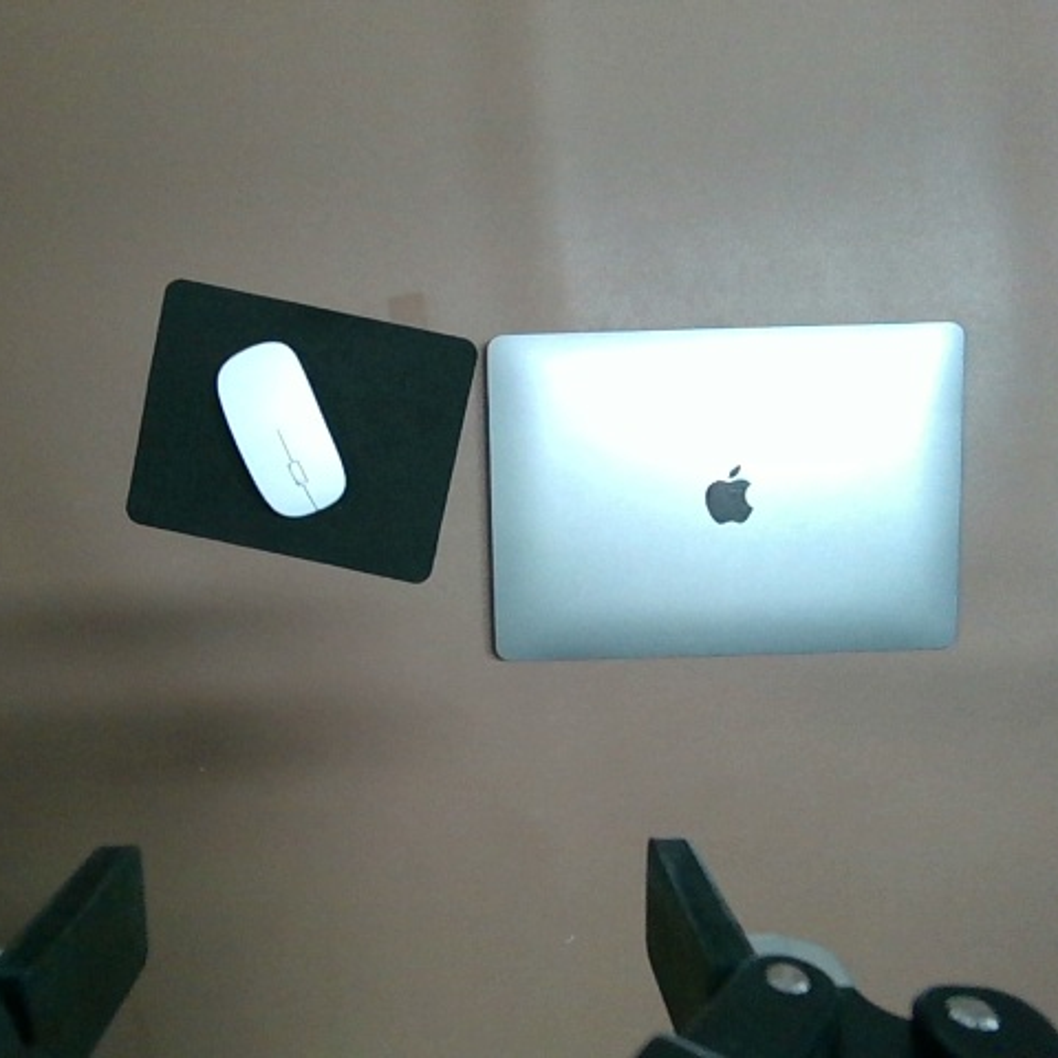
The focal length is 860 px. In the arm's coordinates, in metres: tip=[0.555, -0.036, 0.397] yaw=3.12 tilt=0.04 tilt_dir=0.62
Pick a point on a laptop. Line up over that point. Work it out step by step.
Laptop: pixel (743, 490)
Where the gripper would land: (459, 564)
Offset right in the image ≈ 0.183 m
Offset up in the image ≈ 0.046 m
Image right, in the arm's axes = (cos(yaw), sin(yaw)) = (cos(3.12), sin(3.12)) = (-1.000, 0.022)
Image up, in the arm's axes = (-sin(yaw), cos(yaw)) = (-0.022, -1.000)
Move = offset right × image right + offset up × image up = 0.183 × (-1.000, 0.022) + 0.046 × (-0.022, -1.000) = (-0.184, -0.042) m
New position = tip + move = (0.555, -0.036) + (-0.184, -0.042) = (0.371, -0.078) m
Length of the move = √((-0.184)² + (-0.042)²) = 0.189 m
Lined up before moving (within 0.02 m)? 0.189 ≥ 0.02, so no
